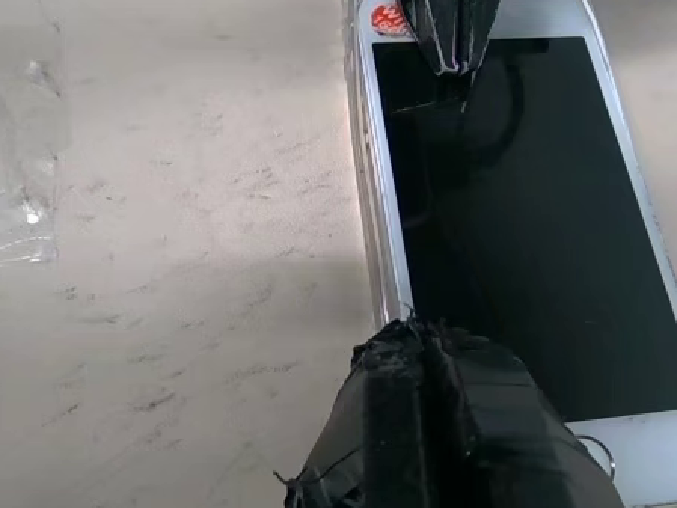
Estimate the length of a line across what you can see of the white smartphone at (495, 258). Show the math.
Physical size ≈ 6.3 cm
Edge pixels: (375, 297), (651, 209)
Apparent size = √((651 − 375)² + (297 − 209)²) = 290 px
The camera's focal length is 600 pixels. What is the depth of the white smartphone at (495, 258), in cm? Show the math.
Distance from the camera = focal length × physical size / apparent size = 600 × 6.3 / 290 = 13.0 cm
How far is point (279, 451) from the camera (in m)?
0.112
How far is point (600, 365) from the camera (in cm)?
11.4
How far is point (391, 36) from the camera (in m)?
0.135
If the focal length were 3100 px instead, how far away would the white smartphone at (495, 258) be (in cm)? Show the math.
Distance from the camera = focal length × physical size / apparent size = 3100 × 6.3 / 290 = 67.3 cm
